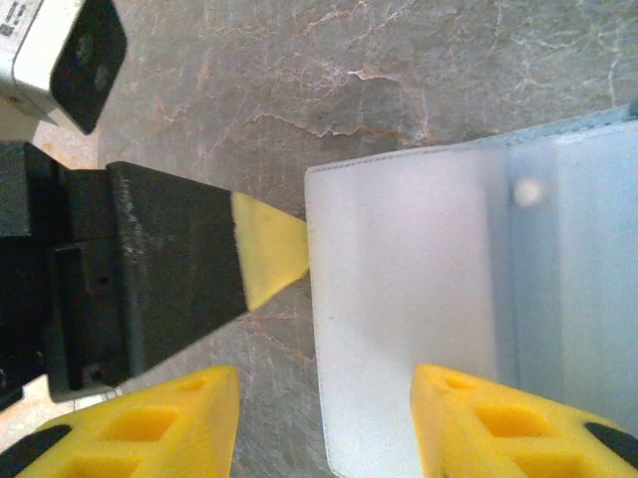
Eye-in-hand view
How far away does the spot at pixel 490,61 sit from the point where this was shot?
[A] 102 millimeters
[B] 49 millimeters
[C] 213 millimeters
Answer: A
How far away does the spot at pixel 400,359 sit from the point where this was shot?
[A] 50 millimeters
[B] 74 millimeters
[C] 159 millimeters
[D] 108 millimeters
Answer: D
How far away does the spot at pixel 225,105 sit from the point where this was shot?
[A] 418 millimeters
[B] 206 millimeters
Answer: B
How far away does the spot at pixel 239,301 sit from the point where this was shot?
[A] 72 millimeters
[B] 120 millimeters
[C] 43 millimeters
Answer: B
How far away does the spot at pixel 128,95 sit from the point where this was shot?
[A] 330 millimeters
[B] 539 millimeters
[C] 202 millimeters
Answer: A
